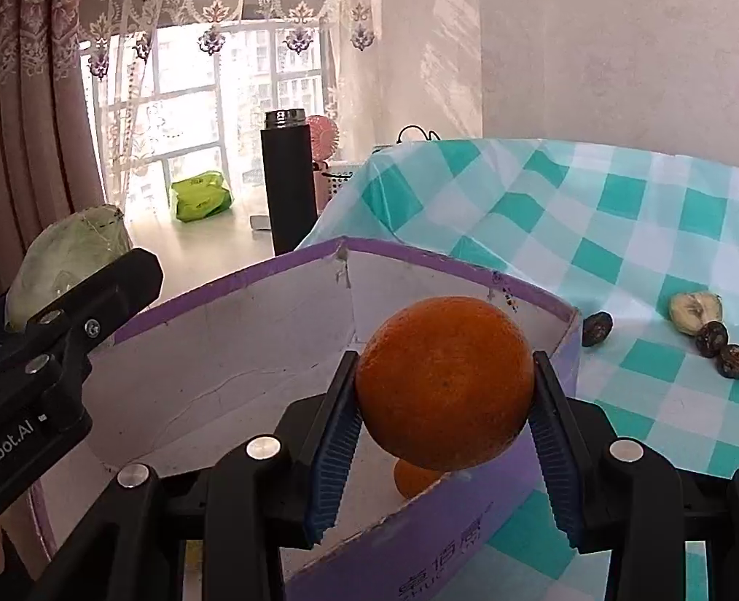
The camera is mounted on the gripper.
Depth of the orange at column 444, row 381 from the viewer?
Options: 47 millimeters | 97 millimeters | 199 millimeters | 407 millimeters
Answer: 97 millimeters
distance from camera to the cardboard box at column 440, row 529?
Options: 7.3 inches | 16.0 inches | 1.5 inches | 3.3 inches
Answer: 7.3 inches
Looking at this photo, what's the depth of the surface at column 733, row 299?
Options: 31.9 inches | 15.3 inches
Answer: 15.3 inches
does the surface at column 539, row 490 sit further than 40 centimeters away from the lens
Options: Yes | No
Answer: No
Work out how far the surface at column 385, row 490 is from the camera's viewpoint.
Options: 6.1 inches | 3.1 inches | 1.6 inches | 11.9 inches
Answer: 11.9 inches
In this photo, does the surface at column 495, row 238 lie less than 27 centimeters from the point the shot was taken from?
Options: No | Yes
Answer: No
